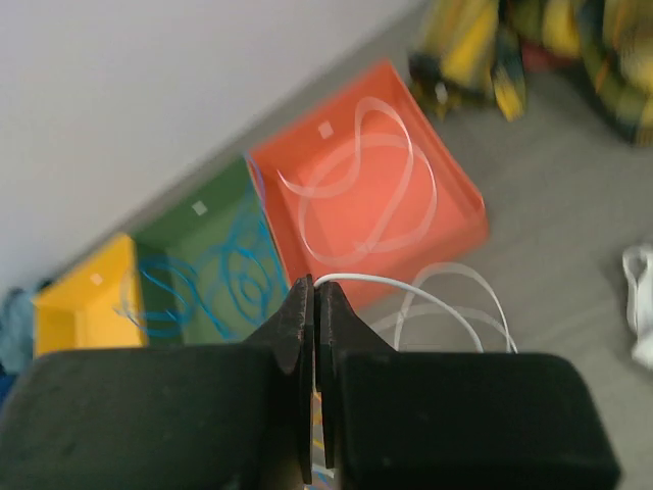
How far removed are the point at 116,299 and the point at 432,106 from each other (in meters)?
0.483

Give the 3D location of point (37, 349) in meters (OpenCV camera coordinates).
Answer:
(-0.374, 0.135, 0.509)

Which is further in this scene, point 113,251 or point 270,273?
point 113,251

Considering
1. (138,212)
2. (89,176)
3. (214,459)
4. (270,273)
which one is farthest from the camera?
(138,212)

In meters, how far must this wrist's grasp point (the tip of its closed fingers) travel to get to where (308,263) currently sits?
0.283

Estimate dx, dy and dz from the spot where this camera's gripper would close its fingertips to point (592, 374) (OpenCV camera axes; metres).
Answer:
(0.198, 0.078, 0.143)

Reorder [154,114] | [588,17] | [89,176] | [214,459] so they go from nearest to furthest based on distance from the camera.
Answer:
1. [214,459]
2. [588,17]
3. [154,114]
4. [89,176]

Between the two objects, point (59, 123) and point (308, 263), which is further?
point (59, 123)

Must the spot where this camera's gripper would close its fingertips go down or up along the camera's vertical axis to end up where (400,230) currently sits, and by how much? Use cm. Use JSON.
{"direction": "up", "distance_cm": 3.2}

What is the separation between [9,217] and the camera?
54.5 cm

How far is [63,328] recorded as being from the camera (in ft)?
1.809

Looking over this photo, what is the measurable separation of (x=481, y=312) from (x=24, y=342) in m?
0.591

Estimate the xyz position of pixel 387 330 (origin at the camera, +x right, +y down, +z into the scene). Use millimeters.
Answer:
(55, 80, 373)

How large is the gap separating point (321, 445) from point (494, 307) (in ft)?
1.014

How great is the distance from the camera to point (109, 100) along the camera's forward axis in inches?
18.23

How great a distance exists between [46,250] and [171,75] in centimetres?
36.5

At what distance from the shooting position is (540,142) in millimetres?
368

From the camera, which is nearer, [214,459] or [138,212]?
[214,459]

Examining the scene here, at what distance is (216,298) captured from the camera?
47.7 centimetres

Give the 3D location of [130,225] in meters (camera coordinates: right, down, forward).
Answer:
(-0.303, -0.030, 0.608)

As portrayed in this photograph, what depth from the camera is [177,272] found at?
518 millimetres

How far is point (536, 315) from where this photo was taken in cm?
32.1

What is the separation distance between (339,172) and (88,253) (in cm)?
44.2

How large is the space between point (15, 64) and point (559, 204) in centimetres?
53.9

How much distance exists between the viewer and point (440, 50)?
0.324 metres

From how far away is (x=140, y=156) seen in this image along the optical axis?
54.0 centimetres

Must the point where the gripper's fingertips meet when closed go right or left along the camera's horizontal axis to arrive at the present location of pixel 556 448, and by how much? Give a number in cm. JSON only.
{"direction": "right", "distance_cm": 2.0}
